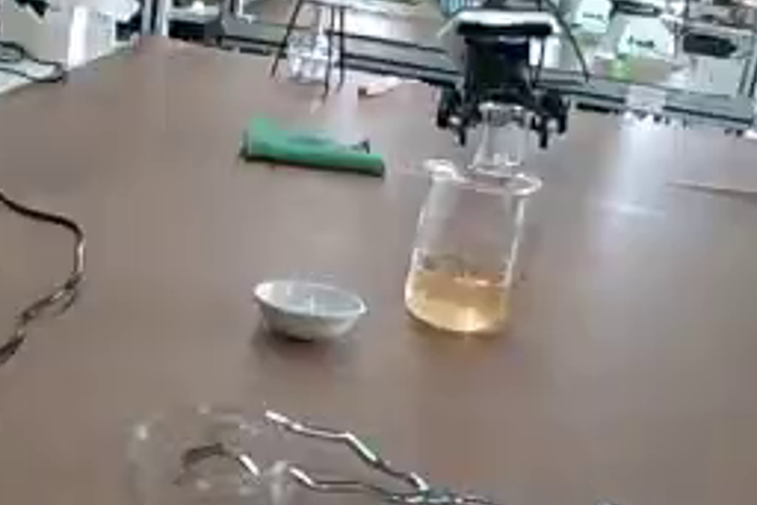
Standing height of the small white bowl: 0.02 metres
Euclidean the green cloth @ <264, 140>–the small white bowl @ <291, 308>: 0.55 metres
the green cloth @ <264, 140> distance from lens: 1.19 metres
